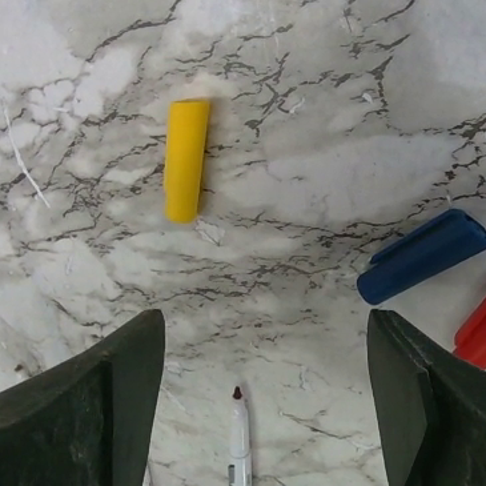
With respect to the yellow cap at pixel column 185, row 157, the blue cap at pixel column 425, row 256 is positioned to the right in the frame.
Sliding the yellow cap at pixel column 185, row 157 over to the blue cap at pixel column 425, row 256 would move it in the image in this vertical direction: down.
